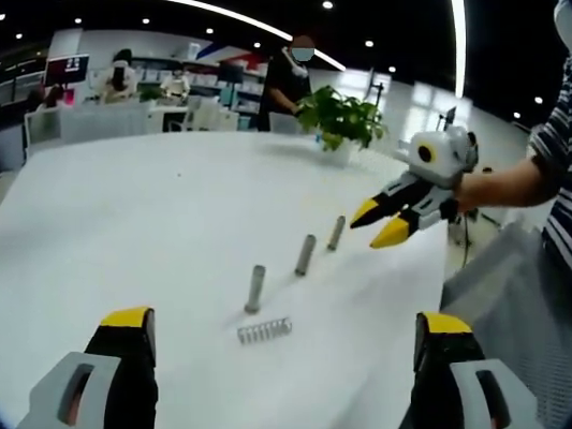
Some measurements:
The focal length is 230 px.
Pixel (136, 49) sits 287.5cm from the camera.
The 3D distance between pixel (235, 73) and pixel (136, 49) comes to 231.7cm.
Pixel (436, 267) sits 35.2cm from the camera.
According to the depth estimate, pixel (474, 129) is 309.7cm from the camera.
